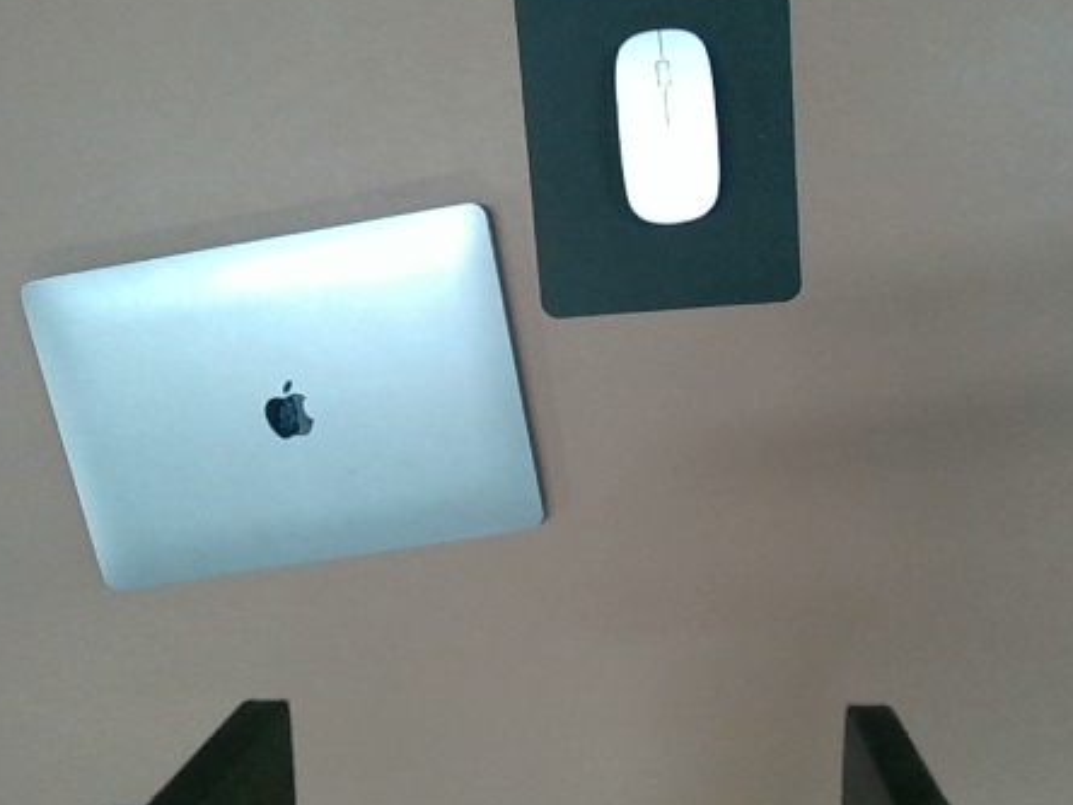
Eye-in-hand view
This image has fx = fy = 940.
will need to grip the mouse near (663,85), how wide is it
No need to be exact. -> around 0.06 meters
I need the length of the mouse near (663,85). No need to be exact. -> around 0.11 meters
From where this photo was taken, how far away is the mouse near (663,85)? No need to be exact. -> around 0.55 meters
